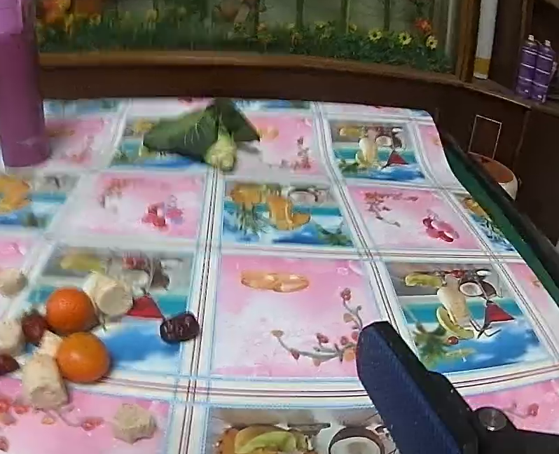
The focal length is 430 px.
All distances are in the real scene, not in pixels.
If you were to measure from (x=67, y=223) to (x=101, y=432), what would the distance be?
231 millimetres

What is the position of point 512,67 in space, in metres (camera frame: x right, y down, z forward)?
(0.877, -0.537, 1.322)

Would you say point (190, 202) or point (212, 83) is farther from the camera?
point (212, 83)

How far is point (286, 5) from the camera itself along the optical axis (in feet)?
4.15

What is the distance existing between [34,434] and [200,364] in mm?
111

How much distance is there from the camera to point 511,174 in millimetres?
1249

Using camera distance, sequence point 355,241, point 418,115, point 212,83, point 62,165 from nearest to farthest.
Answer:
1. point 355,241
2. point 62,165
3. point 418,115
4. point 212,83

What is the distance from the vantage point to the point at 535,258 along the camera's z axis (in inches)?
16.23

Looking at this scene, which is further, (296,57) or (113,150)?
(296,57)

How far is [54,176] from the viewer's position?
0.45m

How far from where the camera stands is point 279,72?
1267mm

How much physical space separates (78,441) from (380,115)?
0.57m

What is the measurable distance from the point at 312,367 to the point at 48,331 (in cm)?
17.3

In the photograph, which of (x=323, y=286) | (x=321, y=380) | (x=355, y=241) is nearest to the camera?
(x=321, y=380)

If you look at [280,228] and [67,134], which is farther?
[67,134]

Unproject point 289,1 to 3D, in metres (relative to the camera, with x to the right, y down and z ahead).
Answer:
(0.065, -0.719, 1.260)

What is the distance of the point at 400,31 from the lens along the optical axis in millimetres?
1317

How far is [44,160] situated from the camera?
1.563 ft

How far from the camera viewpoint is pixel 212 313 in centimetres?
30.0

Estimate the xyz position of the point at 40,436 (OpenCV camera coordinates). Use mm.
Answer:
(-123, 119, 190)

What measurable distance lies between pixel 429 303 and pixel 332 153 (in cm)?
28.6

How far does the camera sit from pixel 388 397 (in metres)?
0.10

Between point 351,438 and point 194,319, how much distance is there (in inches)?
4.95
